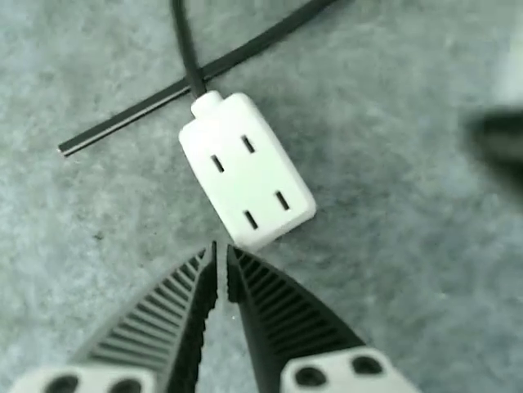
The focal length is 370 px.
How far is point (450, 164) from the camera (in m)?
0.133
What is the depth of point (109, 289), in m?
0.150
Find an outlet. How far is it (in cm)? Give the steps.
Position in the image: (258, 194)
Edge pixels: (203, 188), (279, 143)
Span in the image = √((279 − 203)² + (188 − 143)²) = 88 px
True span ≈ 2.9 cm
Distance = focal length × true span ÷ span in the image = 370 × 2.9 ÷ 88 = 12.2 cm
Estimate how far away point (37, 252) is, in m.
0.154
